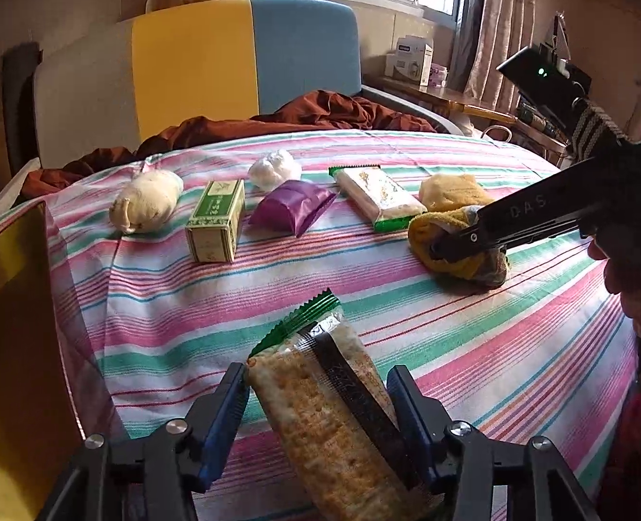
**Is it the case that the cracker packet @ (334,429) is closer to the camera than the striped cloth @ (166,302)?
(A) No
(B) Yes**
B

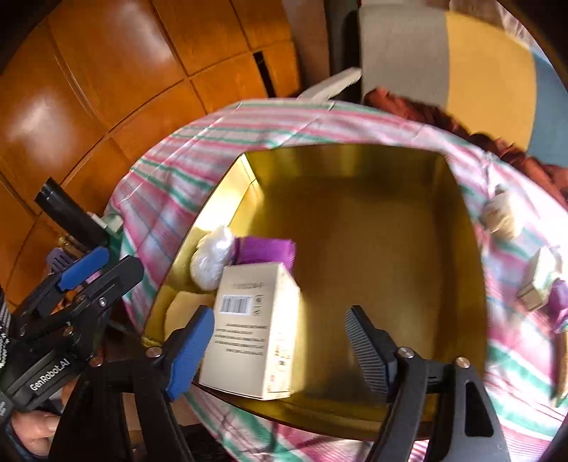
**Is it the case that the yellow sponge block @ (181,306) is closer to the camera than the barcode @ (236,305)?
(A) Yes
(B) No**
B

